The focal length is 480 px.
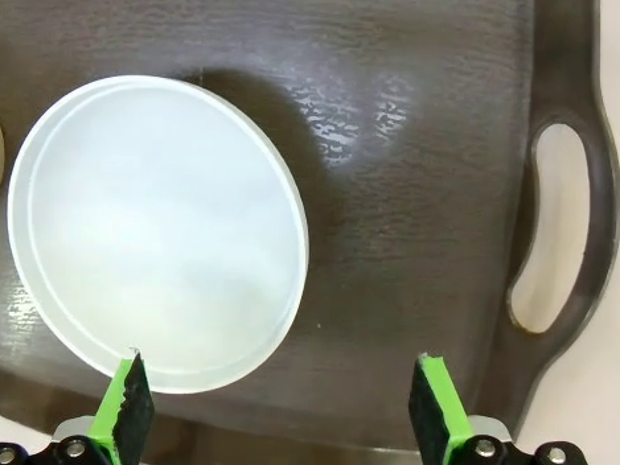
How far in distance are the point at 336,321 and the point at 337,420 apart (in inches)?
2.27

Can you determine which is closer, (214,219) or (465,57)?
(465,57)

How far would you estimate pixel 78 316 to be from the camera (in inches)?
7.00

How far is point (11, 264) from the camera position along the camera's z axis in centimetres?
22.7

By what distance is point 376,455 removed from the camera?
230mm

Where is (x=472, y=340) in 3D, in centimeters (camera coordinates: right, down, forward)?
(7.4, 4.9, 20.6)

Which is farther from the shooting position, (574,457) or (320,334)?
(320,334)

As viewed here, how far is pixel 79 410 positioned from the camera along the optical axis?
0.798 feet

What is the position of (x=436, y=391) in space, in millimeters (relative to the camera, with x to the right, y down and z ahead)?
(33, 40, 114)

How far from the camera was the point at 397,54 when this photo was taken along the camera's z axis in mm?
172

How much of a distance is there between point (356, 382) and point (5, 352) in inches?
8.37

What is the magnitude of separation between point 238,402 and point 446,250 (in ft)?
0.420

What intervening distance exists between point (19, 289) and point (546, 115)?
0.272 m

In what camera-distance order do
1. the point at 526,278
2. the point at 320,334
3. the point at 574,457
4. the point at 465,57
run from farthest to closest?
the point at 320,334 → the point at 526,278 → the point at 465,57 → the point at 574,457

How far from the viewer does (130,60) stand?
18.2 centimetres

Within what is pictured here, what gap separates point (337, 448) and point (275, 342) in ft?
0.365

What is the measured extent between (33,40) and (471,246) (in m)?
0.220

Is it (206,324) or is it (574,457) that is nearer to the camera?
(574,457)

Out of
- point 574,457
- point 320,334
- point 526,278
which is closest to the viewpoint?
point 574,457

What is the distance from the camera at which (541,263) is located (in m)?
0.192

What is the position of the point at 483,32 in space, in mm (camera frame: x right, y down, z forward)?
(68, -77, 167)

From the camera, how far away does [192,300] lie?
203mm

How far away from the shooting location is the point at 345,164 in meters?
0.188
